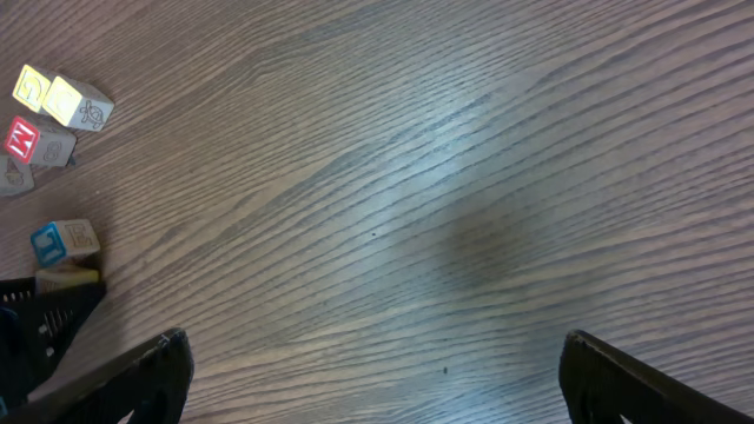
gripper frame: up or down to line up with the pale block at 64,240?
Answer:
down
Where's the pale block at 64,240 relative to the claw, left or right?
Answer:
left
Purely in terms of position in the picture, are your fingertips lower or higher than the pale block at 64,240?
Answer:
lower
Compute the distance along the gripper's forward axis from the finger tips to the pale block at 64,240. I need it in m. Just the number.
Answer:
0.196
